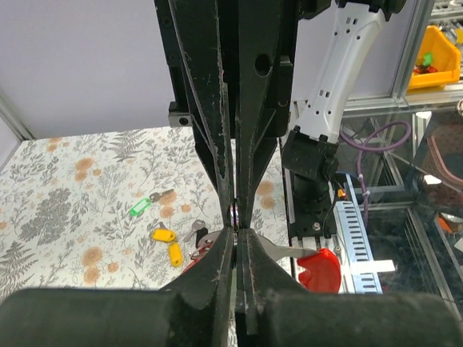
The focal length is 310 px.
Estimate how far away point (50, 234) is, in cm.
62.6
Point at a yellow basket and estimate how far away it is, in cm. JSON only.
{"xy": [436, 43], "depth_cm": 80.0}
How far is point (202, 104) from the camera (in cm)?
14.4
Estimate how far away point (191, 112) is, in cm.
17.9
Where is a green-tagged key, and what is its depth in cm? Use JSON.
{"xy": [145, 203], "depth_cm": 64.9}
